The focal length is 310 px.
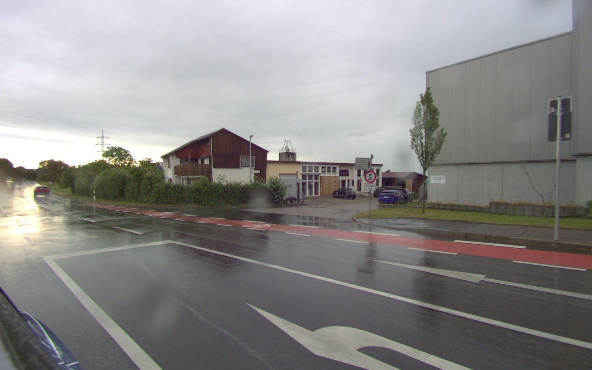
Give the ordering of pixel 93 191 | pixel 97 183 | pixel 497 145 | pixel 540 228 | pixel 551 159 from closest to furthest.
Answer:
1. pixel 540 228
2. pixel 551 159
3. pixel 497 145
4. pixel 97 183
5. pixel 93 191

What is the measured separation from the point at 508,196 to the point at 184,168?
33835mm

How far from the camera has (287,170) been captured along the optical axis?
42190 mm

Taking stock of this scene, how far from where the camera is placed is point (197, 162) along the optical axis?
43.7 metres

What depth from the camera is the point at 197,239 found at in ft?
86.3

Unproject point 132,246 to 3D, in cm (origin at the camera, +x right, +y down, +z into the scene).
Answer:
(-1509, 579, 2919)

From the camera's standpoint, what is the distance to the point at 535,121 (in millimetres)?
19493

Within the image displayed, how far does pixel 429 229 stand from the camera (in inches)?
365

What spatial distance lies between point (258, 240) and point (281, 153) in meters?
45.1

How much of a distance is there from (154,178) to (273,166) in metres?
16.4

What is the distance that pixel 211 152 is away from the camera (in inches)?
1425

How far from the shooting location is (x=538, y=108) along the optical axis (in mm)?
19381

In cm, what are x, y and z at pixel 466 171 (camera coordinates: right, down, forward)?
(1307, -92, 2291)

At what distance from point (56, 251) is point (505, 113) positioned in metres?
24.9

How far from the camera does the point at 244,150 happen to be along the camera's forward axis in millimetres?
38420

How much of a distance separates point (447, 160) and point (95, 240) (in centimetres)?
2346

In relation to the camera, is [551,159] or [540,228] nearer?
[540,228]

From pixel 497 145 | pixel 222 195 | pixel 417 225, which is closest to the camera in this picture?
pixel 417 225

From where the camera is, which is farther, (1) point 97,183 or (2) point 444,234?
(1) point 97,183

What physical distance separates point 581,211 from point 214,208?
2320 centimetres

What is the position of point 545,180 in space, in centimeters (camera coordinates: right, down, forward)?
(1593, -21, 1929)

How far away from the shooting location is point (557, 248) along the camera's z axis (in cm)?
668

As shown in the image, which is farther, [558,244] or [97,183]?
[97,183]
